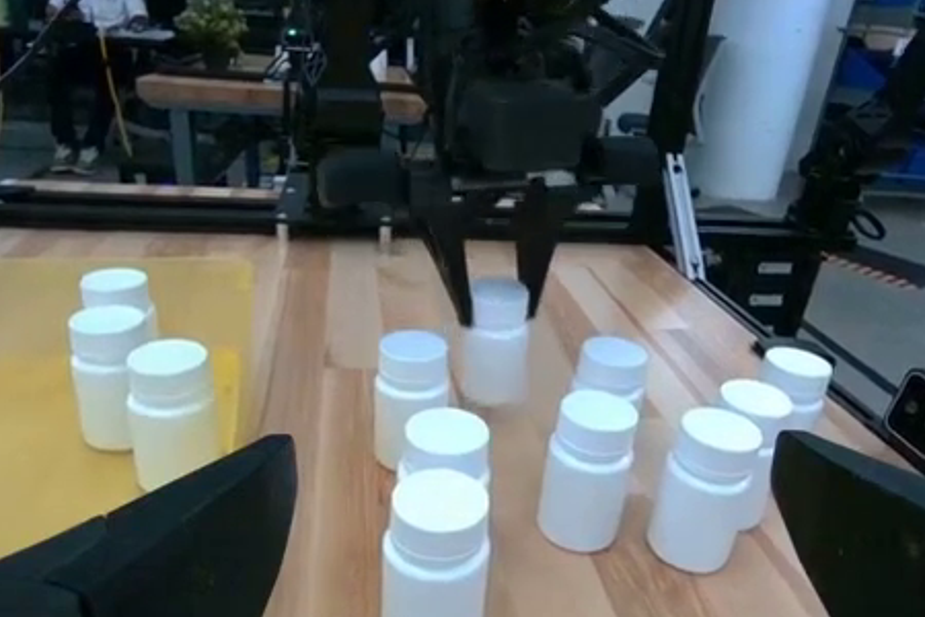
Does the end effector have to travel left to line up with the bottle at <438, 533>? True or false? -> true
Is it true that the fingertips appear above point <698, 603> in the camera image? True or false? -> true
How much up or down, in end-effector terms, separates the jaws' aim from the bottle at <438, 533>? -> 8.1 cm down
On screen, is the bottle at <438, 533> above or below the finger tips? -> below
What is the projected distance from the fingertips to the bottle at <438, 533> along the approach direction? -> roughly 9.4 cm
